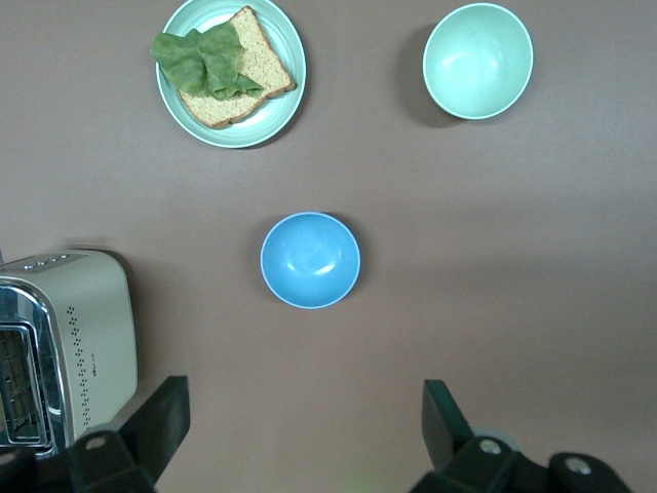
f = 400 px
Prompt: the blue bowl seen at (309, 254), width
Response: 13.6 cm

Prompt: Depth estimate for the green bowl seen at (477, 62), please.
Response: 53.3 cm

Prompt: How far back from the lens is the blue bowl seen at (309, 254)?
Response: 58.0 cm

